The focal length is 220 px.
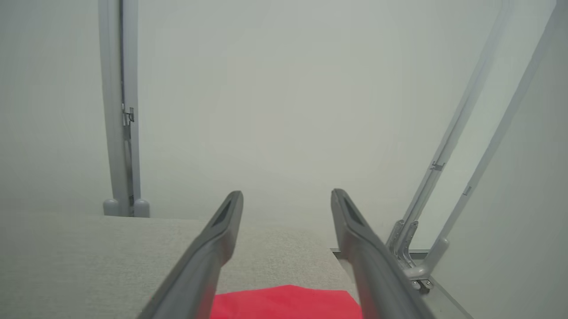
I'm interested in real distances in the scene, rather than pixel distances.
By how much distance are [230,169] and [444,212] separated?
80.7 centimetres

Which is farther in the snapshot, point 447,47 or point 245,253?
point 447,47

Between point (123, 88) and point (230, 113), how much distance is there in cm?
25.3

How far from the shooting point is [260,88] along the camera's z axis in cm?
58.1

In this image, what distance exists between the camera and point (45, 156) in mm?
515

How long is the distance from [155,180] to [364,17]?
2.356 feet

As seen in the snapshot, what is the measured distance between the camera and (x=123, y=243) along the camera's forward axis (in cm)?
30.2

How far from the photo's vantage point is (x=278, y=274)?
319mm

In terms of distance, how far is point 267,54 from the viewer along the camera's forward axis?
1.813 feet

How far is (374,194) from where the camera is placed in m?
0.815

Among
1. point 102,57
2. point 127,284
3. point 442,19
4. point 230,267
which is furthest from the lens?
point 442,19

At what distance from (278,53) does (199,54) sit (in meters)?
0.195

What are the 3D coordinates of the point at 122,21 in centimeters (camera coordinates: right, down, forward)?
(-35.4, -34.2, 46.1)

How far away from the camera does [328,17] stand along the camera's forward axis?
1.790 feet

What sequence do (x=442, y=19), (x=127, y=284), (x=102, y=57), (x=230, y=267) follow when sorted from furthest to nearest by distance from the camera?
(x=442, y=19) → (x=102, y=57) → (x=230, y=267) → (x=127, y=284)

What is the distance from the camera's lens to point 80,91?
1.596ft

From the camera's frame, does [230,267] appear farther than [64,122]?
No

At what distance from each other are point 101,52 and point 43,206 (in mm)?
433

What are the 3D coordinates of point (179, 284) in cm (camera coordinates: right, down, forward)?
(-3.0, 3.1, 6.3)

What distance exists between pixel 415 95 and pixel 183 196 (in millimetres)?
787

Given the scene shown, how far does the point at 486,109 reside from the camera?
709 mm

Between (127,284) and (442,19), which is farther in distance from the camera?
(442,19)

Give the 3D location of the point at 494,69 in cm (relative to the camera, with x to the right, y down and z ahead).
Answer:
(67.6, -34.6, 67.0)
